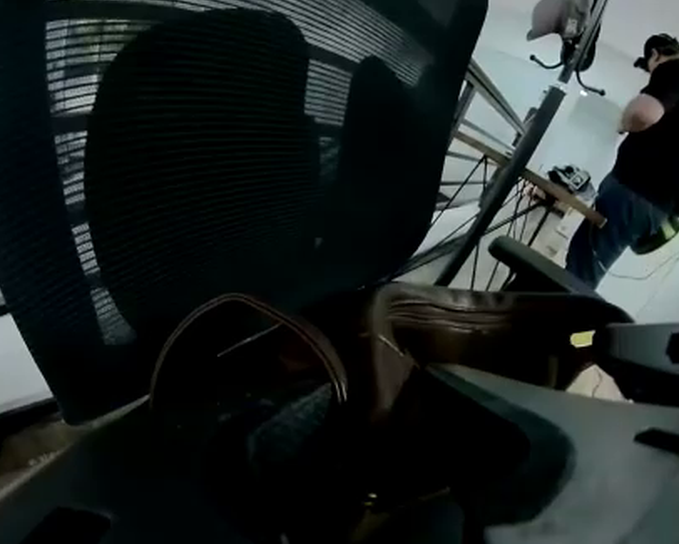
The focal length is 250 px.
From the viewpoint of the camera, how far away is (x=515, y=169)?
1.785 ft

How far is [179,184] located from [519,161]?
74.0cm

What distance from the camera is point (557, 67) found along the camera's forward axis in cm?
37.3

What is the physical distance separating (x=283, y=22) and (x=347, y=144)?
108 millimetres

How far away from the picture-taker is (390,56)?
0.180m

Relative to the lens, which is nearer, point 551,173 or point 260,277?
point 260,277

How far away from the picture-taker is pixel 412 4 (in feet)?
0.514

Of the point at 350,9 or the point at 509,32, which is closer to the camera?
the point at 350,9

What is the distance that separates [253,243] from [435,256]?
133.5 cm

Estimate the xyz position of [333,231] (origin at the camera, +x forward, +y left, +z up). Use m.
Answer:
(0.243, 0.006, 0.039)

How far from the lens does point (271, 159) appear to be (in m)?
0.164

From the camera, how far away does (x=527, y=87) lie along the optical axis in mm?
1792

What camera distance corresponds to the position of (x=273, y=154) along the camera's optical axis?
164 millimetres

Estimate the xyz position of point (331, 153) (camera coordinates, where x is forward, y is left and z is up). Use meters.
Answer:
(0.196, 0.008, 0.098)

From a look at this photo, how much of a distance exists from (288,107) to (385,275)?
10.04 inches

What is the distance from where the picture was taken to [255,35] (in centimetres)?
11.2

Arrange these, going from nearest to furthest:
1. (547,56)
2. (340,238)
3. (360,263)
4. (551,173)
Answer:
(340,238), (360,263), (551,173), (547,56)
